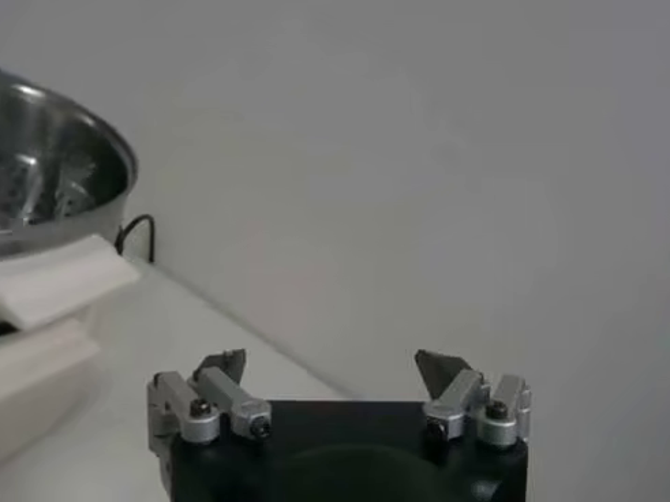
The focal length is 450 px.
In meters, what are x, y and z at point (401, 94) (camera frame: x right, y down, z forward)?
(0.066, -0.157, 0.452)

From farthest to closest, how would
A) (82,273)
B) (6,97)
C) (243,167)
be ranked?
(243,167) > (6,97) > (82,273)

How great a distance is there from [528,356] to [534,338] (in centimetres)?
2.0

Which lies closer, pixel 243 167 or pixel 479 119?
pixel 479 119

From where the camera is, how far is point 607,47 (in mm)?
380

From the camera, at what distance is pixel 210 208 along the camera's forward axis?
0.592 m

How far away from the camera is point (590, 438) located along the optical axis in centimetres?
46.1

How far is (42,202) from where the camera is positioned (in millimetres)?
361

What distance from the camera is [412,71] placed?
44.0 cm

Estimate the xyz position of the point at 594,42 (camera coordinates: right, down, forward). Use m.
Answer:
(0.217, -0.174, 0.383)

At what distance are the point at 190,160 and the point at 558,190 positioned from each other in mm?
436

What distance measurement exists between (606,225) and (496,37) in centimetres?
19.5

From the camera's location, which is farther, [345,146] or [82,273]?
[345,146]

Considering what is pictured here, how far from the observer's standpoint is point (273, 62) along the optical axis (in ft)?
1.638

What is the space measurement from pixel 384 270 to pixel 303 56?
250mm

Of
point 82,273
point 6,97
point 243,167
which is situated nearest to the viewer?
point 82,273

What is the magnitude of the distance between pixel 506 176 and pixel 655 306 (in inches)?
6.79

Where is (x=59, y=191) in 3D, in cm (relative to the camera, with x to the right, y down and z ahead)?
(-23.6, -5.1, 36.9)

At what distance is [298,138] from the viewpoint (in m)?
0.512

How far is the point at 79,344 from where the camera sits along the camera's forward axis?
28.3 centimetres

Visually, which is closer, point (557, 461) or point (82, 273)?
point (82, 273)

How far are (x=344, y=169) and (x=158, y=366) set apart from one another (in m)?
0.290

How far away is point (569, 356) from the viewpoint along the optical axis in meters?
0.448
